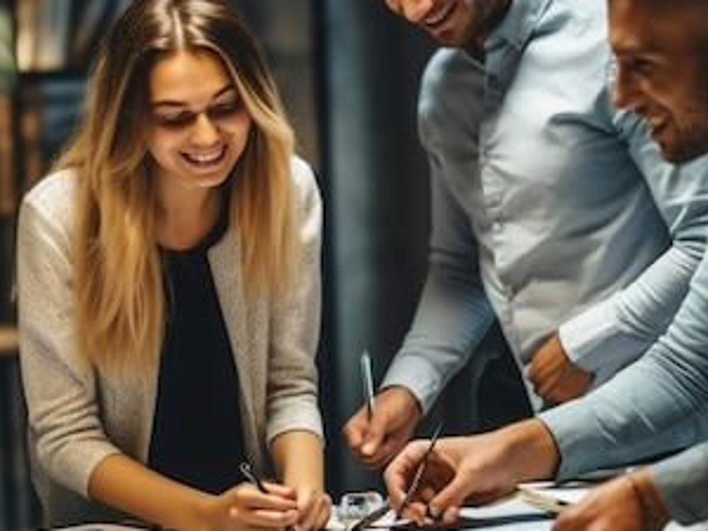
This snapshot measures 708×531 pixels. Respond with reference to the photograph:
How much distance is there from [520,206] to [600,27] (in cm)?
33

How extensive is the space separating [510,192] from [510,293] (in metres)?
0.18

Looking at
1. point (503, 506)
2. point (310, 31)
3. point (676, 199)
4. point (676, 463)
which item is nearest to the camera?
point (676, 463)

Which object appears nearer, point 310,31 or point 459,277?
point 459,277

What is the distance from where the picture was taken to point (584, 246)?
2.94 metres

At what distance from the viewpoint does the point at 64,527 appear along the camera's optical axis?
8.10 feet

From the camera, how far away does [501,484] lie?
7.36 ft

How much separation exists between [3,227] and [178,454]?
2.86 m

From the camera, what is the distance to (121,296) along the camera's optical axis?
247cm

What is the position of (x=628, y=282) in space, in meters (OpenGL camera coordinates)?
(0.45, -0.03, -2.93)

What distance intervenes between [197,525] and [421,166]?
3.99m

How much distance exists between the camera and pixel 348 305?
605 centimetres

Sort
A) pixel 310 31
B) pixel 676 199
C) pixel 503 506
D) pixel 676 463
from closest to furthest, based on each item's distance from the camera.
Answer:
pixel 676 463
pixel 503 506
pixel 676 199
pixel 310 31

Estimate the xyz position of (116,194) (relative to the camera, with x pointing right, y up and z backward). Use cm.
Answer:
(-35, 10, -253)

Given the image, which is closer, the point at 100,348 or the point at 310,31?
the point at 100,348

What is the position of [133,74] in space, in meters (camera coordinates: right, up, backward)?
(-0.32, 0.28, -2.53)

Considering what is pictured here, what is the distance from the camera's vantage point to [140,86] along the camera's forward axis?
99.9 inches

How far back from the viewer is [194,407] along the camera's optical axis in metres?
2.65

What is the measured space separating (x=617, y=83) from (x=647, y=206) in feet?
2.80

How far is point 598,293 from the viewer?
9.64ft

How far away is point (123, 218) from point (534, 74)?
81 centimetres

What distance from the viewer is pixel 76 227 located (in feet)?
8.27

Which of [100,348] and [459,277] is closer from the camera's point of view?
[100,348]
